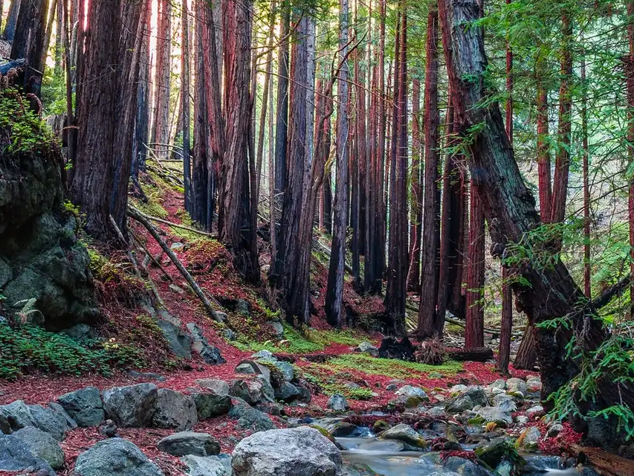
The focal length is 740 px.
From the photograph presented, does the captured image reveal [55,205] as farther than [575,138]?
Yes

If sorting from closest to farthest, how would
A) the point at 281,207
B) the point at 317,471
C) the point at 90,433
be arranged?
1. the point at 317,471
2. the point at 90,433
3. the point at 281,207

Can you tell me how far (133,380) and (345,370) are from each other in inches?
202

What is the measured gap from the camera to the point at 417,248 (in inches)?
893

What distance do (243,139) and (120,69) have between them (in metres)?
5.12

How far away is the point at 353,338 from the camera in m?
18.9

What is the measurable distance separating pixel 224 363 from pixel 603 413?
6.26m

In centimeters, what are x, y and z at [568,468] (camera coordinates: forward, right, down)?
(753, 271, 248)

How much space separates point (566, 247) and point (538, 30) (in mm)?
2093

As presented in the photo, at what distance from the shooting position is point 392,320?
67.3 ft

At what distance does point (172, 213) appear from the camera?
22.6 meters

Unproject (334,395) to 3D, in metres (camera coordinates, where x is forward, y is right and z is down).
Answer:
(10.61, 0.29, 2.30)

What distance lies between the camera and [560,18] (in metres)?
7.19

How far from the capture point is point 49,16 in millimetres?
13022

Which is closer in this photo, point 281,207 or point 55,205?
point 55,205

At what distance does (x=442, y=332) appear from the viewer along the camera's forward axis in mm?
17689

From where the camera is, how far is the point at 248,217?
56.6 feet

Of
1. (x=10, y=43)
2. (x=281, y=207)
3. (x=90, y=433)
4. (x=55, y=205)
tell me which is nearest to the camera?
(x=90, y=433)

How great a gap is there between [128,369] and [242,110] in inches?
347

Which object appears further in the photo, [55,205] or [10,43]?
[10,43]

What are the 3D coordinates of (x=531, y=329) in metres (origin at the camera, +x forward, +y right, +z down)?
(7.61, 2.30, 0.98)

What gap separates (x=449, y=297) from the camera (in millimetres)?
22337

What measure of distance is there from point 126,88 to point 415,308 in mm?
16348
